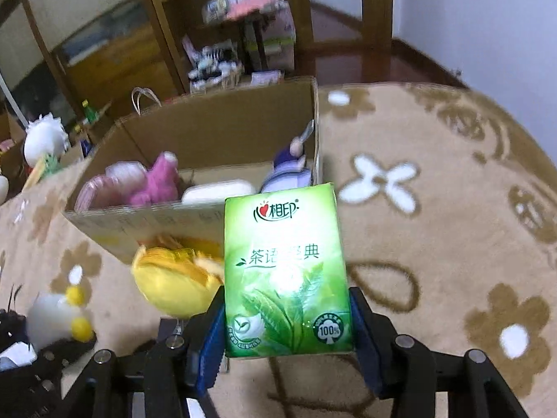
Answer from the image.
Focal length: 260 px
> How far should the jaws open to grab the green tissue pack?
The width across the green tissue pack works out to 4.9 centimetres.
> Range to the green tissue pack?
Along the camera's viewing axis, the green tissue pack is 9.9 centimetres out.
